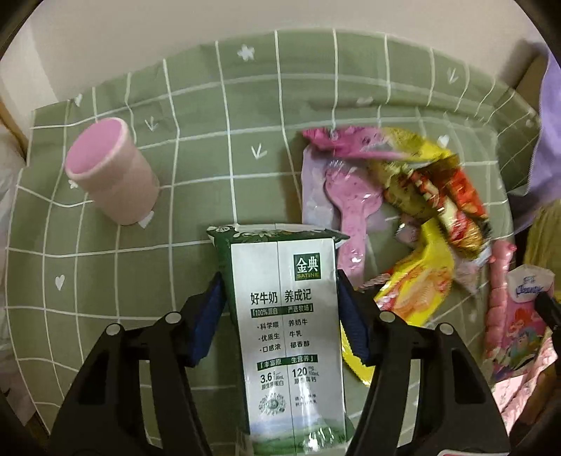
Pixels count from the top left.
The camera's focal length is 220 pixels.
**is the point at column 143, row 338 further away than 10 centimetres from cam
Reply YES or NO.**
NO.

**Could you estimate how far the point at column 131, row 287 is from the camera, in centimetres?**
~12.3 centimetres.

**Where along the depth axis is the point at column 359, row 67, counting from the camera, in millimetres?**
~137 millimetres.

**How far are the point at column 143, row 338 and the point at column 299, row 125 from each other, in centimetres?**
~19.4 centimetres.

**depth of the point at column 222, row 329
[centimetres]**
~12.3 centimetres.

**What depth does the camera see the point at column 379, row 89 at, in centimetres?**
~14.8 centimetres.

